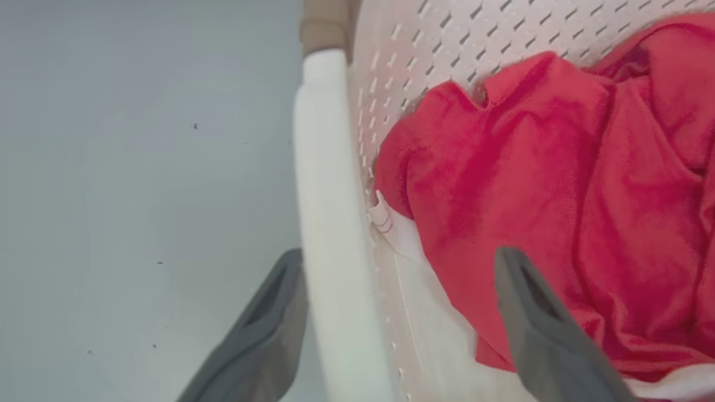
From where the picture was taken, the surface at (390,88) is about eighteen centimetres away.
Relative to the camera, the surface at (246,259) sits at a depth of twenty-three centimetres.
The actual distance between the surface at (246,259) and the surface at (107,342) is close to seven centimetres.
The camera is separated from the surface at (449,265) by twenty-one centimetres.
